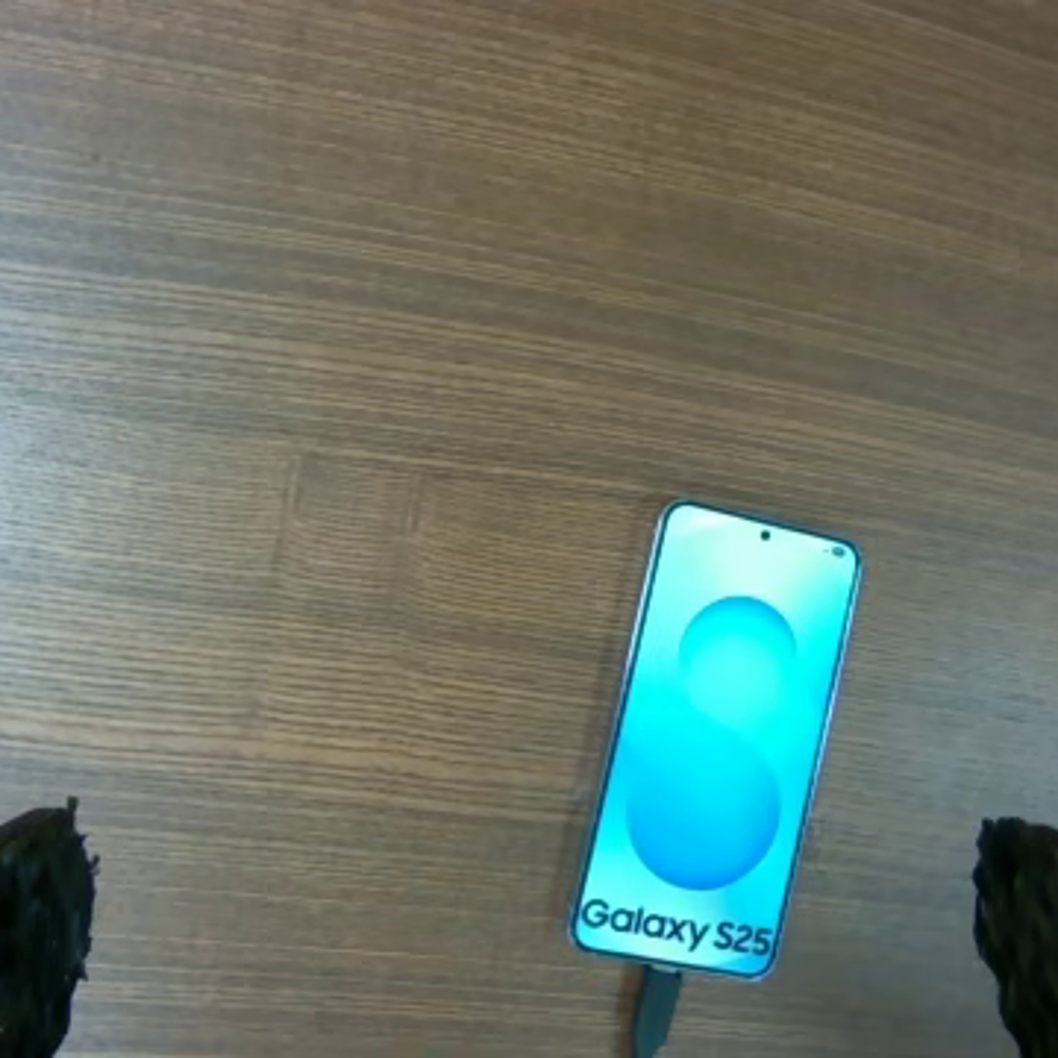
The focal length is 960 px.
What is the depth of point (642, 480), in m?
0.313
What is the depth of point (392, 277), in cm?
30.0
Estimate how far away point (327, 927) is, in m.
0.292
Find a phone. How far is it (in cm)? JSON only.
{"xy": [756, 583], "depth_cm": 31.0}
